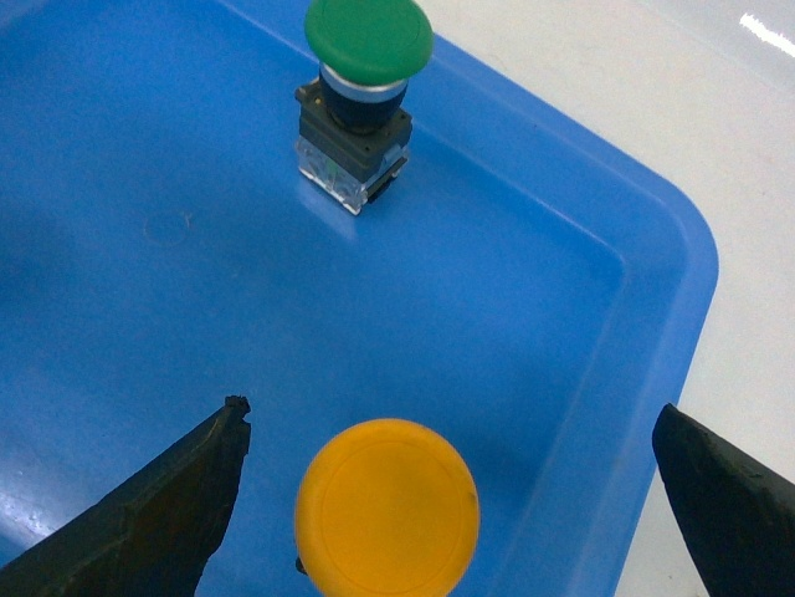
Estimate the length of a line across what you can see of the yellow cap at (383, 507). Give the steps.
Real size ~ 3.6 cm
Edge pixels: (296, 507), (478, 507)
Apparent size = 478 - 296 = 182 px
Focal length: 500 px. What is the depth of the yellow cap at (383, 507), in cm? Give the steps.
Depth = focal length * real size / apparent size = 500 * 3.6 / 182 = 9.9 cm
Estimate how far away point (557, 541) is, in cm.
15.9
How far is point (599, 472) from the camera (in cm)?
16.4
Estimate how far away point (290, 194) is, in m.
0.20
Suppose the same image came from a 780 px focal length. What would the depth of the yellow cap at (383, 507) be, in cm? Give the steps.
Depth = focal length * real size / apparent size = 780 * 3.6 / 182 = 15.4 cm
